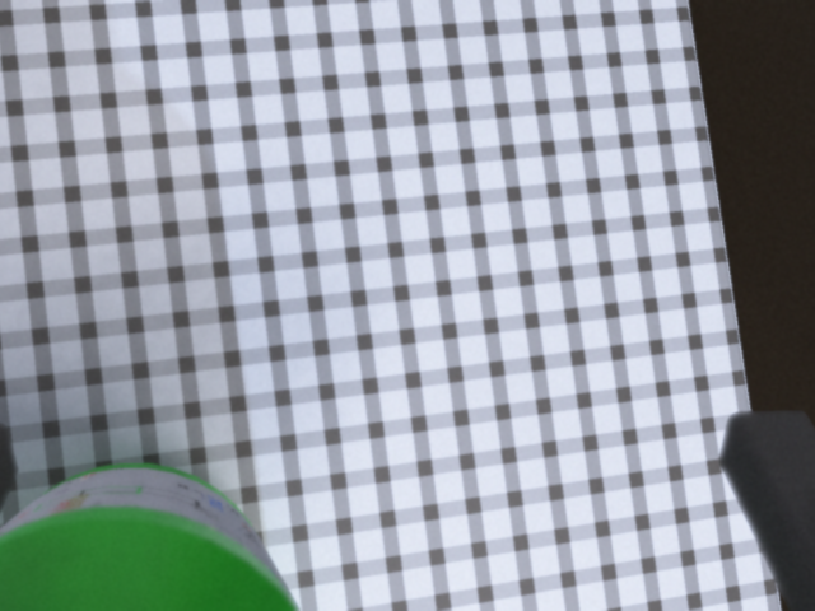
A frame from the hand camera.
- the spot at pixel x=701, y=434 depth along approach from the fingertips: 3.9 inches
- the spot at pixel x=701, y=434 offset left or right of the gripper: right 3.2 inches
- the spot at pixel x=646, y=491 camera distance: 9.3 inches
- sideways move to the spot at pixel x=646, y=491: right 2.7 inches
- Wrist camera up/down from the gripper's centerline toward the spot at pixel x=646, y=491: down
